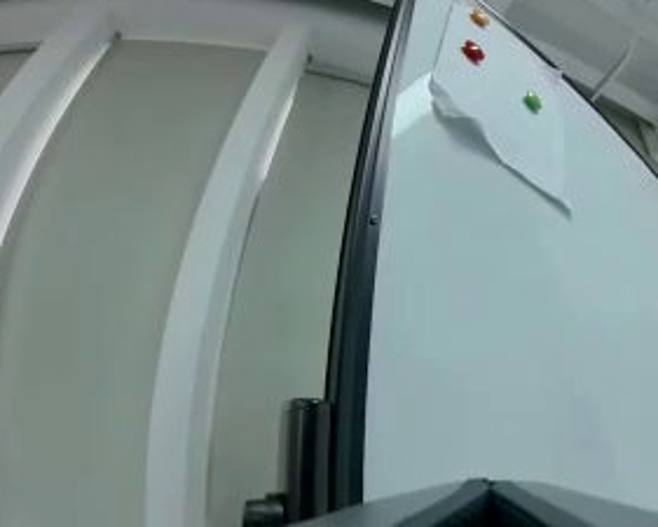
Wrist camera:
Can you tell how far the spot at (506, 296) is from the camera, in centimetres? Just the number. 25.6
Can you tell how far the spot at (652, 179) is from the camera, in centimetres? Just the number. 57.9
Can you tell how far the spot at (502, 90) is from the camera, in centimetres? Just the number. 37.7
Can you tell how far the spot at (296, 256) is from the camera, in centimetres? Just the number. 120.8
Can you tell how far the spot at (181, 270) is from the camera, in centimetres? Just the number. 91.9
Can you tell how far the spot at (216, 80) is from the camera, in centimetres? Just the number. 146.6
